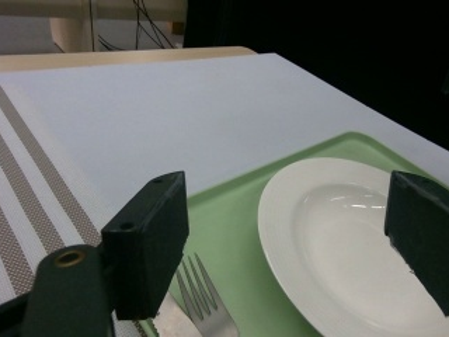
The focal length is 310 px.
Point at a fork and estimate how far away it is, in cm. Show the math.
Position in the image: (209, 315)
Edges: (187, 310), (218, 293)
Size in the image = √((218 - 187)² + (310 - 293)²) = 35 px
Physical size ≈ 2.3 cm
Distance = focal length · physical size / size in the image = 310 · 2.3 / 35 = 20.4 cm
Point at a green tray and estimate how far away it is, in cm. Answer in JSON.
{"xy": [223, 240], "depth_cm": 25.3}
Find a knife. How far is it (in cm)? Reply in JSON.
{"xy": [170, 323], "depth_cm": 19.1}
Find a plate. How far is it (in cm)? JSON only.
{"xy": [352, 287], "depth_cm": 24.9}
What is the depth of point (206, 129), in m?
0.385
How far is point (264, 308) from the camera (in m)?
0.216
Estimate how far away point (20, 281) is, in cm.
19.2
